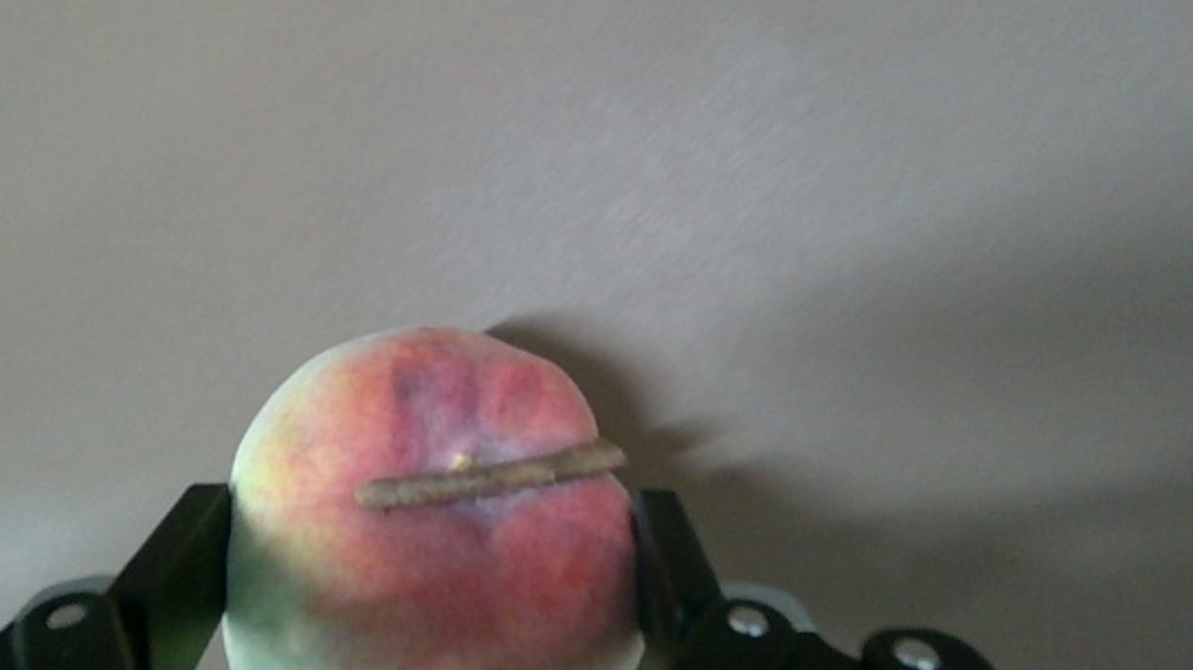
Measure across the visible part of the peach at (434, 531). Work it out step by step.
Physical size ~ 6.7 cm
Edge pixels: (233, 531), (631, 531)
Apparent size = 631 - 233 = 398 px
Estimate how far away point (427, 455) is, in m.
0.14
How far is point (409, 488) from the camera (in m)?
0.14
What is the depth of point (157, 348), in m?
0.24
